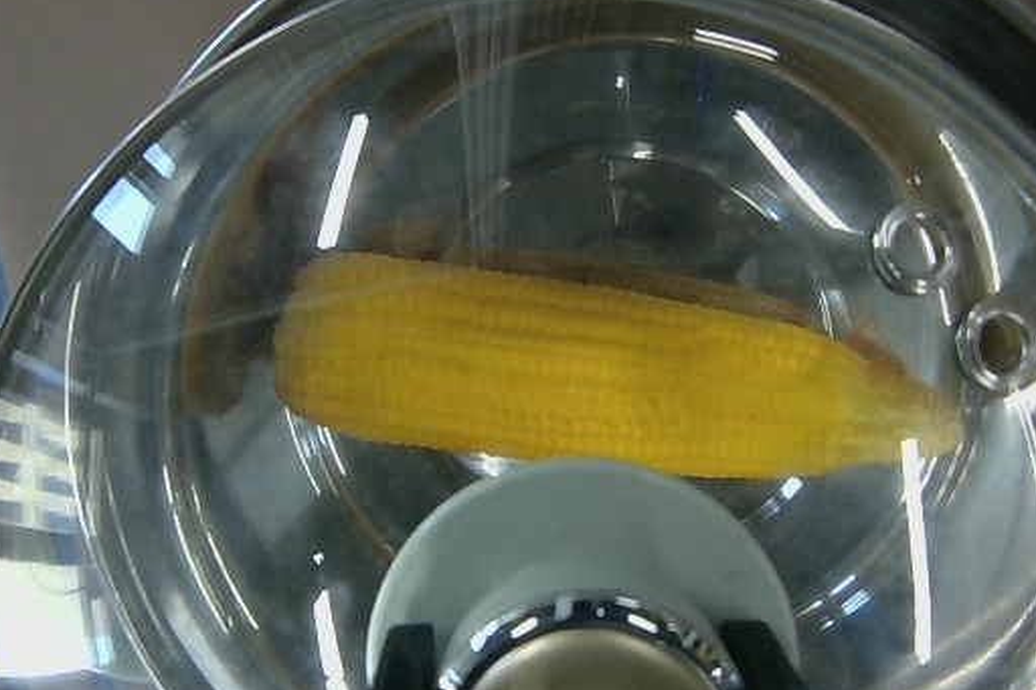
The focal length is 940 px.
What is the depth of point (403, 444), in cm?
24.6
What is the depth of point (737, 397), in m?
0.232
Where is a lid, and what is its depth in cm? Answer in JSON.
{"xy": [656, 211], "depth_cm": 24.4}
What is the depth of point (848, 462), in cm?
23.7
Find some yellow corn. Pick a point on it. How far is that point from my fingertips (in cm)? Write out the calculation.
Where the fingertips would meet: pixel (577, 673), depth ≈ 16.0 cm
Yellow corn: pixel (417, 353), depth ≈ 23.7 cm
Forward = object depth - fingertip depth = 23.7 - 16.0 = 7.7 cm
Right of the fingertips ≈ -3.5 cm
Down from the fingertips ≈ -5.2 cm
Distance = √(forward² + right² + down²) = √(7.7² + (-3.5)² + (-5.2)²) = 9.9 cm
